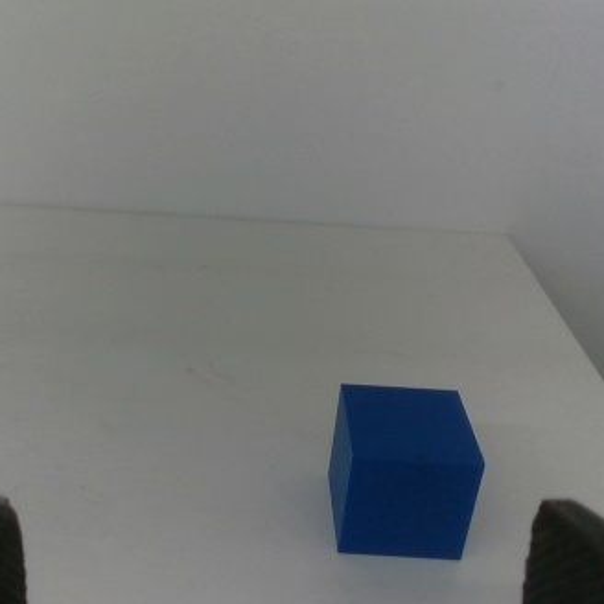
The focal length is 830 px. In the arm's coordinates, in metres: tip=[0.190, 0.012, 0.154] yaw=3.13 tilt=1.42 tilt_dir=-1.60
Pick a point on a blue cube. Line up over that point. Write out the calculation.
Blue cube: pixel (402, 468)
Where the gripper would land: below the image
Error right in the image ≈ 0.066 m
Error up in the image ≈ 0.164 m
Image right, in the arm's axes = (cos(yaw), sin(yaw)) = (cos(3.13), sin(3.13)) = (-1.000, 0.012)
Image up, in the arm's axes = (-sin(yaw), cos(yaw)) = (-0.012, -1.000)
Move = error right × image right + error up × image up = 0.066 × (-1.000, 0.012) + 0.164 × (-0.012, -1.000) = (-0.068, -0.163) m
Goal = tip + move = (0.190, 0.012) + (-0.068, -0.163) = (0.122, -0.151) m
Length of the move = √((-0.068)² + (-0.163)²) = 0.177 m
Lined up already (within 0.02 m)? 0.177 ≥ 0.02, so no
